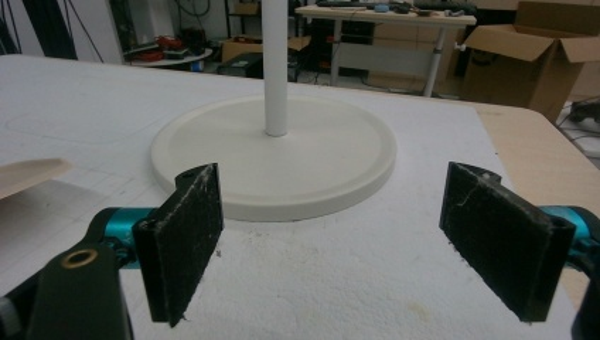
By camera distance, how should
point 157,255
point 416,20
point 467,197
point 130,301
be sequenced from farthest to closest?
point 416,20
point 130,301
point 467,197
point 157,255

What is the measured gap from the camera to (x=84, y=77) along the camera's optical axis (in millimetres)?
456

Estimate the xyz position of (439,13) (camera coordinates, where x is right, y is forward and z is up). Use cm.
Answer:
(59.7, 129.7, 67.0)

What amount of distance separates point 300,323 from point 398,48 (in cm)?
186.5

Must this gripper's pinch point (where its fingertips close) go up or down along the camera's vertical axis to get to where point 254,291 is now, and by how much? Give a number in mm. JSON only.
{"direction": "down", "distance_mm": 49}

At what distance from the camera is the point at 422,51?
170.1 cm

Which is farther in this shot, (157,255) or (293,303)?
(293,303)

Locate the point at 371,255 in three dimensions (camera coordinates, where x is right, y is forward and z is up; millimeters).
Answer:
(39, 165, -46)

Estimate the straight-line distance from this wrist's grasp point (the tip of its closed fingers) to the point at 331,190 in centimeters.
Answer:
8.4

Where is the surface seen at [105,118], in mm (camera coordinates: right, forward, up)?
(-206, 324, 56)

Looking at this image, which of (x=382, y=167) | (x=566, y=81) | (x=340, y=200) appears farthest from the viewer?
(x=566, y=81)

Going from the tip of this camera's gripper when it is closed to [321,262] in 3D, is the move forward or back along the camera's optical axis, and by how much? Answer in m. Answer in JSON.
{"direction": "forward", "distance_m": 0.049}

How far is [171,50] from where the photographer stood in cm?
279.3

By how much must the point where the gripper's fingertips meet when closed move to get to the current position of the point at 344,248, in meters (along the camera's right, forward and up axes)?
(0.016, 0.057, -0.035)

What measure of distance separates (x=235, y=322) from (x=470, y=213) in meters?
0.10

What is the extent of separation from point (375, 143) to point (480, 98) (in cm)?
208.9

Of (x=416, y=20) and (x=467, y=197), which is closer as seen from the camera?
(x=467, y=197)

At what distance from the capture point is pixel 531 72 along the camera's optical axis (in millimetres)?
1629

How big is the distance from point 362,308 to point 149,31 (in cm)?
333.0

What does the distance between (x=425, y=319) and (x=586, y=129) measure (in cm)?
224.9

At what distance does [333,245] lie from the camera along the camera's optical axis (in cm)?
17.1

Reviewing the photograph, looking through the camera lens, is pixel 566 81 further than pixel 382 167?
Yes

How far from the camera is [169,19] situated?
2.93m

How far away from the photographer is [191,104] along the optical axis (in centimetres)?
35.8

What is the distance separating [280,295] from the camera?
0.474 feet

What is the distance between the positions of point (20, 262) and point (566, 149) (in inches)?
17.93

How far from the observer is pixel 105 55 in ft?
7.85
